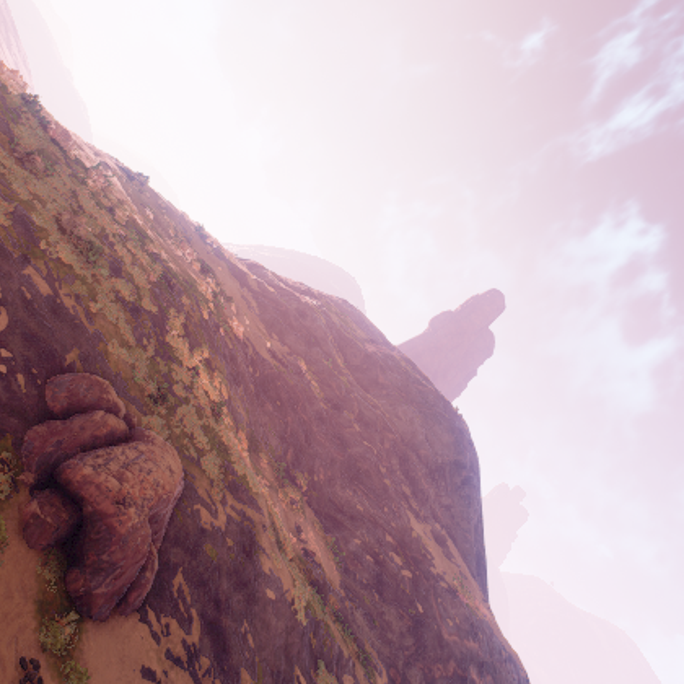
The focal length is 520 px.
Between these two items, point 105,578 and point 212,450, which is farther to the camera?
point 212,450

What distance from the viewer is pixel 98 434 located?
1380 cm

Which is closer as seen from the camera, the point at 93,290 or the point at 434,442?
the point at 93,290

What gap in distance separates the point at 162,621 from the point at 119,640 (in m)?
1.62

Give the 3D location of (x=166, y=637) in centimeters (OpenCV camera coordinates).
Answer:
(-435, 723, 1433)

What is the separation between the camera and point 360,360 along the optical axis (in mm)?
48140

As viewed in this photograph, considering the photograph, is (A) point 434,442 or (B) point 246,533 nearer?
(B) point 246,533

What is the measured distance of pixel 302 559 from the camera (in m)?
23.8

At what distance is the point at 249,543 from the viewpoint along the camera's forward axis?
19.0 meters

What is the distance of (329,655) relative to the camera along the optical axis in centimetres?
2119

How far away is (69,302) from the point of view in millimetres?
15957

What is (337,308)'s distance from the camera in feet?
199

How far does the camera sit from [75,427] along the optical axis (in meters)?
13.5

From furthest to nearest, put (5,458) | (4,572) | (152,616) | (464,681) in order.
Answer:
(464,681), (152,616), (5,458), (4,572)

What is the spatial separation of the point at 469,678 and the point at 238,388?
62.9ft

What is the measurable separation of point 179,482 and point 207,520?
323cm

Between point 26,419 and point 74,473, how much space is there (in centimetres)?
190

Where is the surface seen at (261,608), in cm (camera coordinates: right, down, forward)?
(-255, 834, 1811)

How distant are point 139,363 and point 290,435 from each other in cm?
1395

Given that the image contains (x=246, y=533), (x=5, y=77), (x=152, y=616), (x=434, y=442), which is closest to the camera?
(x=152, y=616)

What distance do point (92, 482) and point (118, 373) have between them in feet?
16.2

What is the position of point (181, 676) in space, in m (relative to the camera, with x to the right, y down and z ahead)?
(-3.92, 8.08, 14.24)

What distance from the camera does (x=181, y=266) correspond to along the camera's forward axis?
26.7 m
